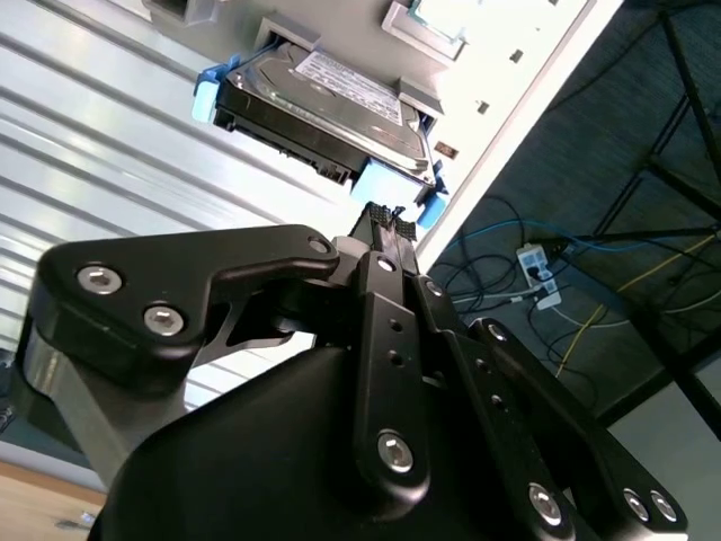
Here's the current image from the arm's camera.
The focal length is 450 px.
Of the disk near (326, 96) and the spot at (634, 194), the lower depth value goes to the disk near (326, 96).
Of the spot at (569, 282) and the spot at (276, 170), the lower depth value goes to the spot at (276, 170).
Of the spot at (503, 135) and the spot at (518, 390), the lower depth value goes to the spot at (518, 390).
Of the spot at (18, 105) and the spot at (72, 493), the lower depth value goes to the spot at (18, 105).
distance from the spot at (634, 194) to the spot at (72, 493) is roughly 1.480 meters
